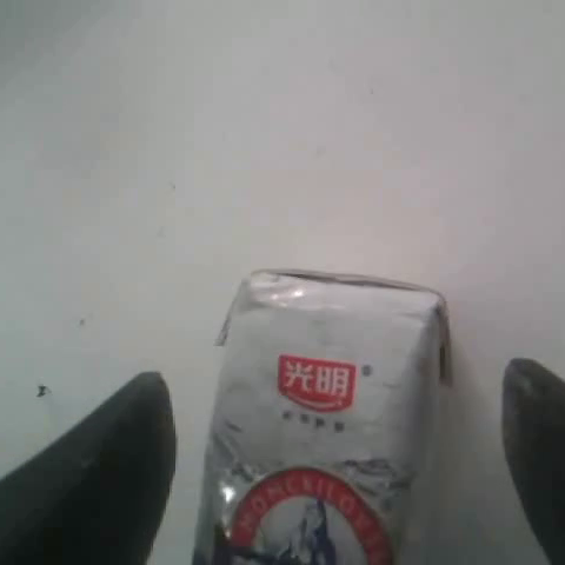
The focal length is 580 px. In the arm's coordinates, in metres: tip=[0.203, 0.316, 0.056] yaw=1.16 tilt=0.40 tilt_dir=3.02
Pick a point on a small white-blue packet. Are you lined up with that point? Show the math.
Small white-blue packet: at (332, 412)
Where the gripper would land: (332, 421)
Error right in the image ≈ 0.000 m
Error up in the image ≈ 0.002 m
Image right, in the arm's axes = (cos(yaw), sin(yaw)) = (cos(1.16), sin(1.16)) = (0.399, 0.917)
Image up, in the arm's axes = (-sin(yaw), cos(yaw)) = (-0.917, 0.399)
Move = error right * image right + error up * image up = 0.000 * (0.399, 0.917) + 0.002 * (-0.917, 0.399) = (-0.002, 0.001) m
Target = tip + move = (0.203, 0.316) + (-0.002, 0.001) = (0.201, 0.317) m
Distance to move = sqrt((-0.002)^2 + 0.001^2) = 0.002 m
Lined up (within 0.02 m)? 0.002 < 0.02, so yes
